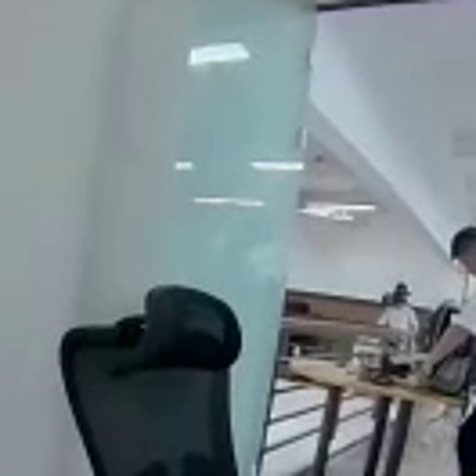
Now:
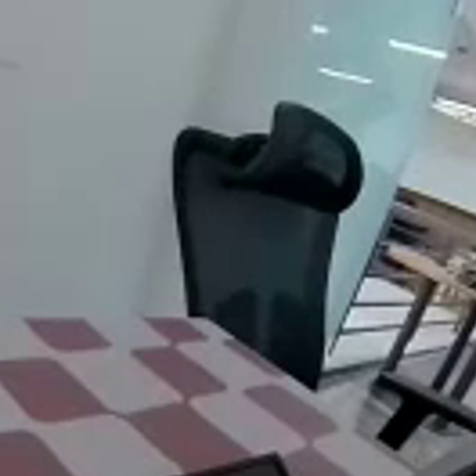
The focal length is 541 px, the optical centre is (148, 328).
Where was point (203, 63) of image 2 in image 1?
[75, 259]
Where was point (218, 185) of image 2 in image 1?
[109, 375]
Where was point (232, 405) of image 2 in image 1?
out of view
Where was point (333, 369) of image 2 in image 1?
out of view
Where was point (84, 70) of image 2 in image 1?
out of view
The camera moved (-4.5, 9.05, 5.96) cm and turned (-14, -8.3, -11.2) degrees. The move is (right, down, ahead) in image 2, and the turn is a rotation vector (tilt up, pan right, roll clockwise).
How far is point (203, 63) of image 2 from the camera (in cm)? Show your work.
Match in image 1: (75, 259)
Lens distortion: too large to triangulate
Depth by eye ≈ 119.0 cm
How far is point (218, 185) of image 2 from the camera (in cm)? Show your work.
Match in image 1: (109, 375)
Lens distortion: small
Corrected for the turn = (109, 375) rotated by (14, 8.3, 11.2) degrees = (192, 242)
Parallax in y = 242 - 185 = 57 px
Pixels from centre = 242 - 328 = -86 px
Depth = (focal length · move down - pixels from centre · move ahead) / parallax = (541 · 9.05 - (-86) · 5.96) / 57 = (4896.05 - (-512.56)) / 57 = 5408.61 / 57 = 94.9 cm
